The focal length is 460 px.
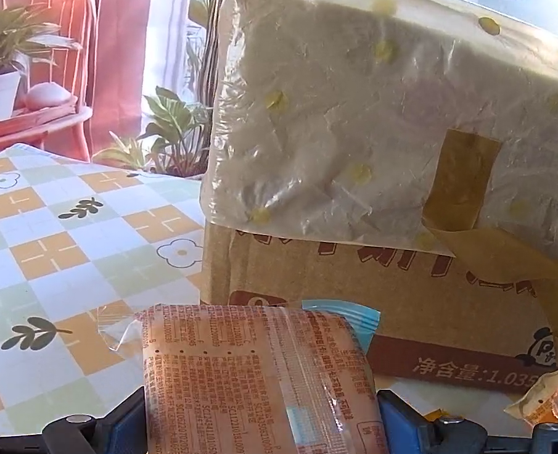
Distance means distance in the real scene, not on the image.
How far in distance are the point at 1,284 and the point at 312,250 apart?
239 millimetres

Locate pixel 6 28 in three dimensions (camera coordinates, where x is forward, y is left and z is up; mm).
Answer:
(622, 443, 347)

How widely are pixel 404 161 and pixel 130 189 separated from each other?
1.078 feet

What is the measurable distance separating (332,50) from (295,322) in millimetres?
120

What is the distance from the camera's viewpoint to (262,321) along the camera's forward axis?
14.4 cm

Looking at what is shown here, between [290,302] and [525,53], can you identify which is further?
[290,302]

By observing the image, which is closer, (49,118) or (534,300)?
(534,300)

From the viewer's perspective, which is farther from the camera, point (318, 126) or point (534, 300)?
point (534, 300)

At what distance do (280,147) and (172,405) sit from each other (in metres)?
0.136

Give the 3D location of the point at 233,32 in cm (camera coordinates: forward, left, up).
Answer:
(19.7, 2.0, 8.9)

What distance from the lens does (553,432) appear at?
81 mm

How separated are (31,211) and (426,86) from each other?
36.9 centimetres

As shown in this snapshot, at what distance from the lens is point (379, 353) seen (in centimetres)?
27.6

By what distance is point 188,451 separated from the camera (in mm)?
108

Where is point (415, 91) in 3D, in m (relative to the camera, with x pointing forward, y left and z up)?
(0.197, -0.061, 0.062)

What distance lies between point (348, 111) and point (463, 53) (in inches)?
2.37

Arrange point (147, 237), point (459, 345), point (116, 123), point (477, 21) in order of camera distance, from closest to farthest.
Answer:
point (477, 21), point (459, 345), point (147, 237), point (116, 123)

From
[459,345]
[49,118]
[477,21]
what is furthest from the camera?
[49,118]

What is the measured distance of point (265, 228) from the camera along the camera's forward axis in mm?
236

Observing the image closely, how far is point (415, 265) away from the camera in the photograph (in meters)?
0.243

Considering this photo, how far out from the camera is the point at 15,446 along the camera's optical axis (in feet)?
0.258

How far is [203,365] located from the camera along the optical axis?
0.127 meters

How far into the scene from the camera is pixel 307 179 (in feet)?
0.731
